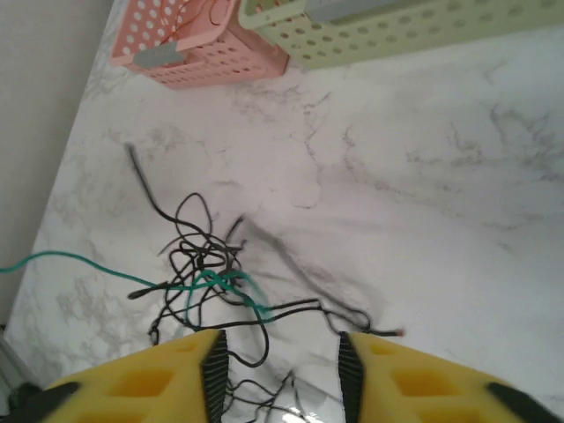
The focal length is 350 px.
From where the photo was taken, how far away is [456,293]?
0.662ft

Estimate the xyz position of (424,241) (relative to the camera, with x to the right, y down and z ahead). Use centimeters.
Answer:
(9.0, 1.7, 22.0)

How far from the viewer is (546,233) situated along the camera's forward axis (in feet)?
0.601

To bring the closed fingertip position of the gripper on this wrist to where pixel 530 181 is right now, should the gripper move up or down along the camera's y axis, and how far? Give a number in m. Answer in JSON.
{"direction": "up", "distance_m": 0.054}

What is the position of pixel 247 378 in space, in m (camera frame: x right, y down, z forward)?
(-0.028, 0.131, 0.276)

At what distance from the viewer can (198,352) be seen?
7.6cm

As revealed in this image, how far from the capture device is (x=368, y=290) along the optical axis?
0.234 meters

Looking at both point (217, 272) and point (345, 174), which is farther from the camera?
point (217, 272)

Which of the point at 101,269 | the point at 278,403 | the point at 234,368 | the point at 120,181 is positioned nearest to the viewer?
the point at 278,403

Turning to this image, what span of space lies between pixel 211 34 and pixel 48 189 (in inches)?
22.69

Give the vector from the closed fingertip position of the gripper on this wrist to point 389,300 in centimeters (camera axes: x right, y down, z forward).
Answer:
(6.9, 2.0, 13.1)

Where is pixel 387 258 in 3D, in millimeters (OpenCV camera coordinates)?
(70, 30, 231)

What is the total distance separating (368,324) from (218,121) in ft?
0.861

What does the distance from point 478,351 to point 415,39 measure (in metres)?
0.202

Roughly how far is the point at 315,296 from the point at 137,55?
29.3 centimetres

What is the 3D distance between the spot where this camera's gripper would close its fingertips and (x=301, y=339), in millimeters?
172

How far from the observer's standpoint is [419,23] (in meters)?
0.219

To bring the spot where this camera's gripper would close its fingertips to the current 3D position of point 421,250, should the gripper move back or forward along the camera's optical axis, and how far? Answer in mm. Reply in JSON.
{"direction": "forward", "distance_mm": 126}

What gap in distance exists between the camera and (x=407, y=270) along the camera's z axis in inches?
8.73

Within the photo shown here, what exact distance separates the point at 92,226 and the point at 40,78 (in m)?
0.360

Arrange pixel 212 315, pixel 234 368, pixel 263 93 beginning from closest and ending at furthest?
pixel 234 368, pixel 212 315, pixel 263 93

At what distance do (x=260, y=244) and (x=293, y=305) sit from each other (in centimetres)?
6.2

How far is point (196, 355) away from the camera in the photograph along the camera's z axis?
0.245ft

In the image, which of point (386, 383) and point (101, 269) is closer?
point (386, 383)

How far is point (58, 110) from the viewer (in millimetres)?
676

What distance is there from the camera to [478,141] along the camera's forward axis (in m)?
0.214

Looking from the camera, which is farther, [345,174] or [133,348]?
[133,348]
